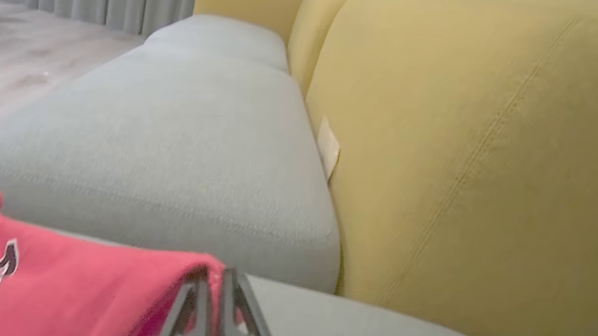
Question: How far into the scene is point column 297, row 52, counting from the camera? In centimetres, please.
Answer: 185

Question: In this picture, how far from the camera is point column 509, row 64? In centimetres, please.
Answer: 47

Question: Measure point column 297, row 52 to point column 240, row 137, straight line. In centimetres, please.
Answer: 117

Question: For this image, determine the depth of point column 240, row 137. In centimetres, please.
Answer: 76

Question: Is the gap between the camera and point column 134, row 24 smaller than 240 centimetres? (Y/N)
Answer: N

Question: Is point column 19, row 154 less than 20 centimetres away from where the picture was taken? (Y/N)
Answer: N

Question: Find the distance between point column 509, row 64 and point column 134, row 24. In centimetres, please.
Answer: 355

